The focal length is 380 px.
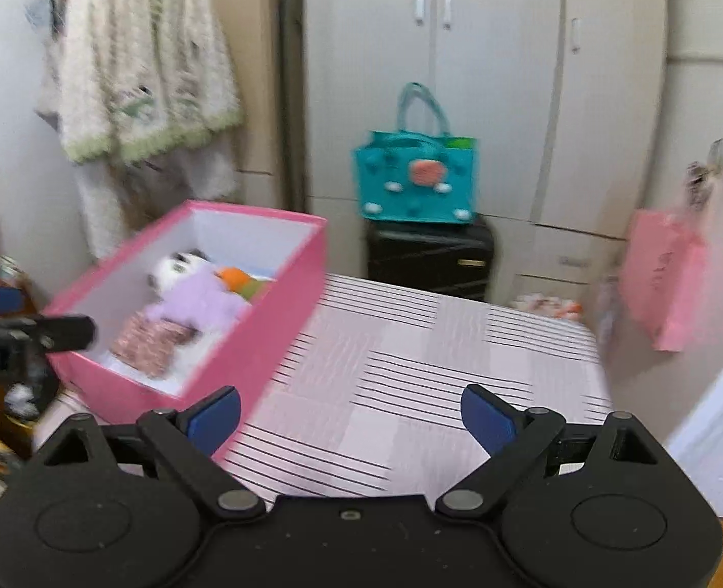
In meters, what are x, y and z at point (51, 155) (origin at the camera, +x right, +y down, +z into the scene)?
(-1.209, -0.560, 1.049)

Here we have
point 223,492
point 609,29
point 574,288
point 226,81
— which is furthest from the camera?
point 574,288

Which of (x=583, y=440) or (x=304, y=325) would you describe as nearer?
(x=583, y=440)

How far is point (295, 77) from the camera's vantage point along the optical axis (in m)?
1.055

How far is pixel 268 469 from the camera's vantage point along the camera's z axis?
29.8cm

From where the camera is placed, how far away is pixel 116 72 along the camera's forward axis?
0.688 meters

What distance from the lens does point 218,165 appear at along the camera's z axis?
1.195 meters

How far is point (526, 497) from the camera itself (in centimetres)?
5.4

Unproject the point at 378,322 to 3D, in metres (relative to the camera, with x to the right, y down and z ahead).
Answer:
(0.020, 0.034, 0.465)

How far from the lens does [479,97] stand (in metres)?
0.910

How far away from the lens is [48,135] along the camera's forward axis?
1.005 m

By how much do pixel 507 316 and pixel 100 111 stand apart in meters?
0.965

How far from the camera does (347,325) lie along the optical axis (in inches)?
18.04

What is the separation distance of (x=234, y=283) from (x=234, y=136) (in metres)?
0.981

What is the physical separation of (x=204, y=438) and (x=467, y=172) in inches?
35.61

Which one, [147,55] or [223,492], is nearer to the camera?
[223,492]

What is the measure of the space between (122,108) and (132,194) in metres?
0.717

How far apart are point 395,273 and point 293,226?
57.0 centimetres

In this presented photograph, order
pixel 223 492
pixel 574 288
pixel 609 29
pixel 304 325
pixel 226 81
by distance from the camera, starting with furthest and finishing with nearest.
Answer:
pixel 574 288 → pixel 226 81 → pixel 609 29 → pixel 304 325 → pixel 223 492

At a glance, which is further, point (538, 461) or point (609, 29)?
point (609, 29)

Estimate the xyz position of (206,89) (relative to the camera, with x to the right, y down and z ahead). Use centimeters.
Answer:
(-46.1, -62.0, 95.9)

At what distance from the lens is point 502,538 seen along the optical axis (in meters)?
0.046

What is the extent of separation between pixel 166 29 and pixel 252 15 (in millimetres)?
303
